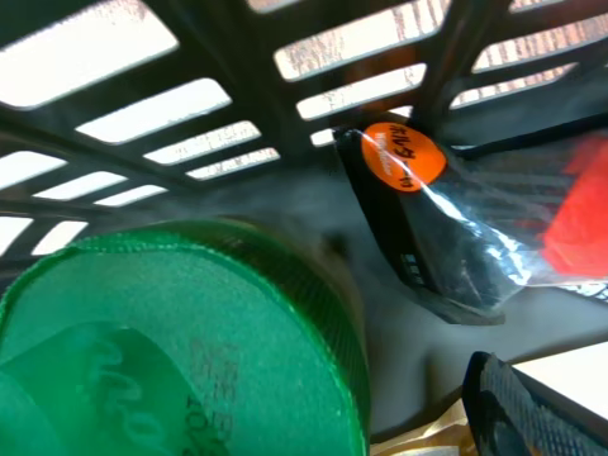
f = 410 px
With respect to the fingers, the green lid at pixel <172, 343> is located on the left.
